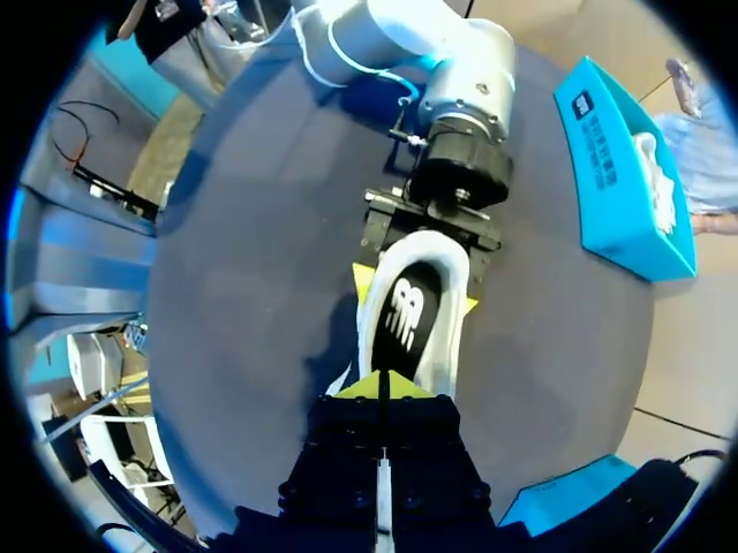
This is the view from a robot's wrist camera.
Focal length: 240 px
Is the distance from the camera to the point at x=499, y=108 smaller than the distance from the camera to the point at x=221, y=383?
yes
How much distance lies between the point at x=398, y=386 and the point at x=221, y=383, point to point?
26.9 cm
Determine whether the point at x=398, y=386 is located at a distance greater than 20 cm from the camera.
no
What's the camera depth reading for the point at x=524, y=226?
27.3 cm
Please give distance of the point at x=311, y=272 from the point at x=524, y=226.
26.8 cm
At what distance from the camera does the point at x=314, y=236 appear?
25.8 cm
